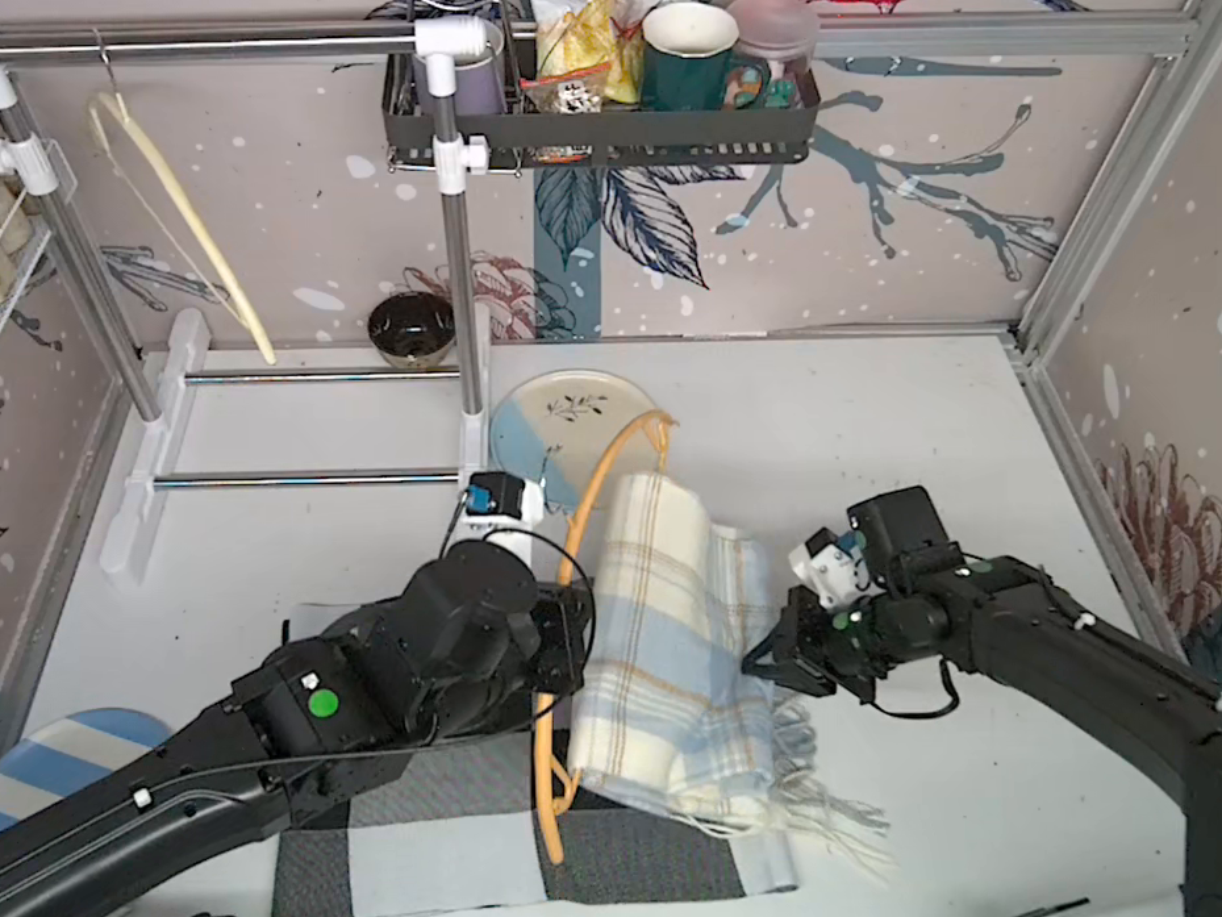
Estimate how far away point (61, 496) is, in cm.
114.5
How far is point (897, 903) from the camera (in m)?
0.812
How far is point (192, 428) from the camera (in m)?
1.156
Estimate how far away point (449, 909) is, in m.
0.802
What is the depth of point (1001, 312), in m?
1.268
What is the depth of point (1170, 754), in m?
0.490
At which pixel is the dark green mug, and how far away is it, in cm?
(695, 58), 82.1 cm
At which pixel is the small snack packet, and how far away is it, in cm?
(566, 91), 85.9 cm
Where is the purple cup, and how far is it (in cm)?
(482, 86), 83.3 cm
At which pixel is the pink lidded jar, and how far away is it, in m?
(779, 29), 0.858 m
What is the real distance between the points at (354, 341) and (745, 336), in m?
0.515
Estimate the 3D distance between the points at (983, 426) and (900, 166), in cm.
33.0
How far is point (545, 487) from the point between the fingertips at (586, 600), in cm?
11.4
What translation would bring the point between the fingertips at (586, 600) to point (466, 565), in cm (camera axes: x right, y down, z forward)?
-7.7, -5.6, -19.2
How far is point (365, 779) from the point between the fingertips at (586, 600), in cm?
25.5
